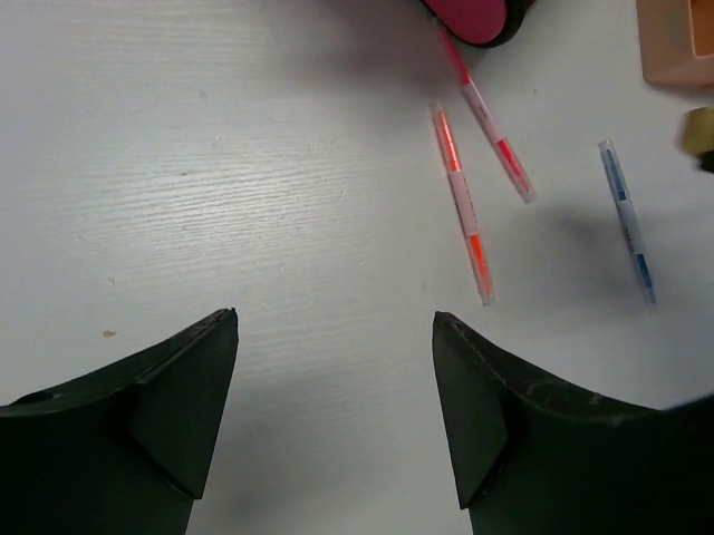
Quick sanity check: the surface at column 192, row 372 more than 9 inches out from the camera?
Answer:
nope
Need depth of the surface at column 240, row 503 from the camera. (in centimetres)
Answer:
26.2
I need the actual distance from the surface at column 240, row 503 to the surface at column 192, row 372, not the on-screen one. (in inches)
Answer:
7.6
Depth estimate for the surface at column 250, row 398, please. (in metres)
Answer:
0.267
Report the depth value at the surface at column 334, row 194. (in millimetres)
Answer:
291
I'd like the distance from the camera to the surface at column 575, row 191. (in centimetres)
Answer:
35.7
